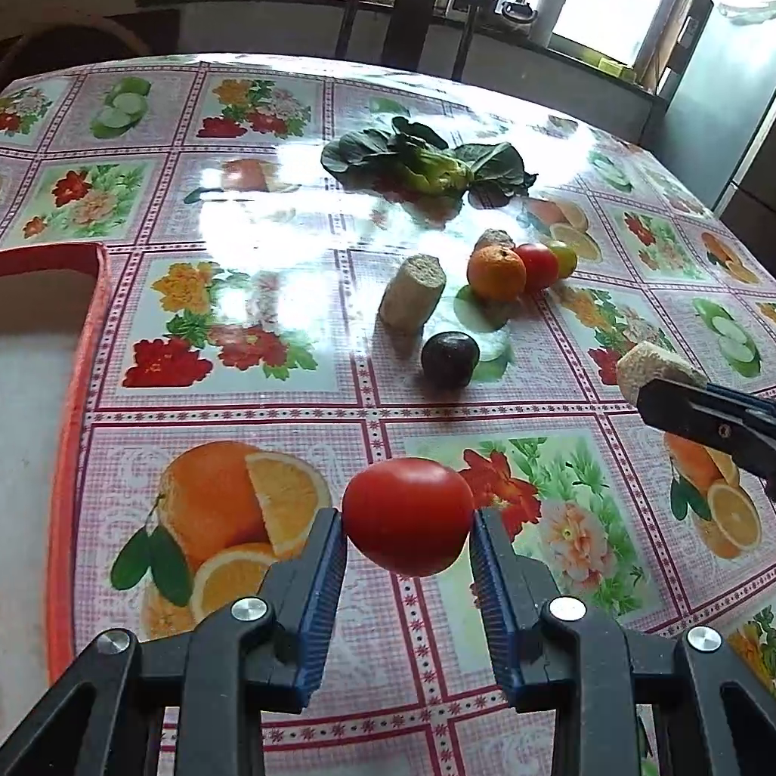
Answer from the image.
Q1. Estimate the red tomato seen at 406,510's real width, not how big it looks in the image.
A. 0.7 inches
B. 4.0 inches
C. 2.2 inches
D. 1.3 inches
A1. D.

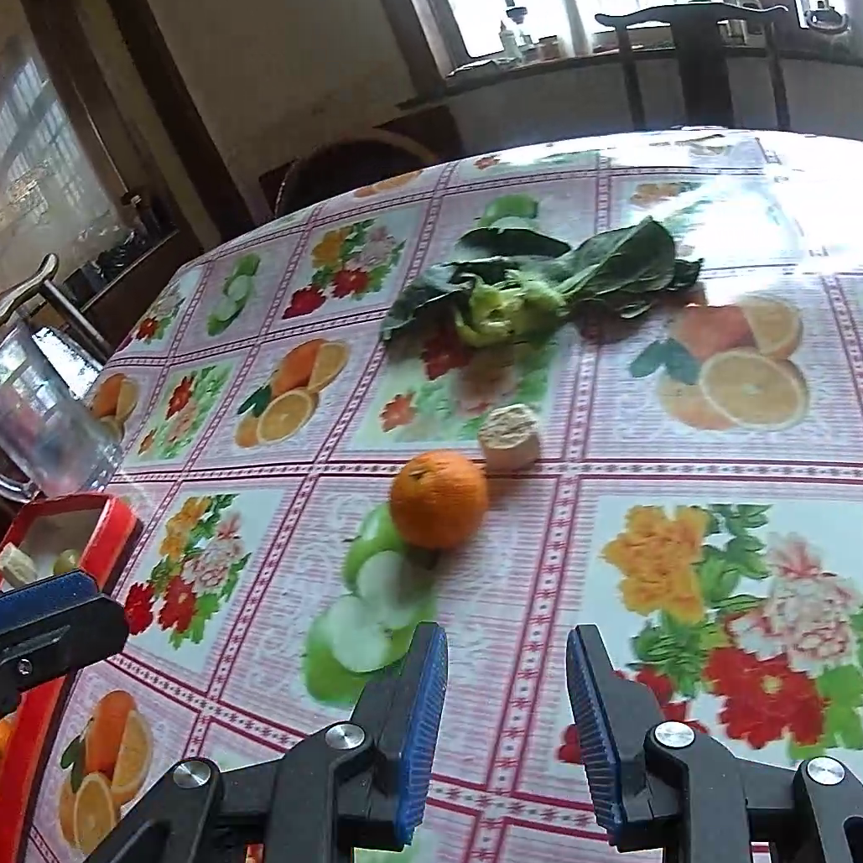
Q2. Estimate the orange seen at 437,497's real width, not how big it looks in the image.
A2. 1.4 inches

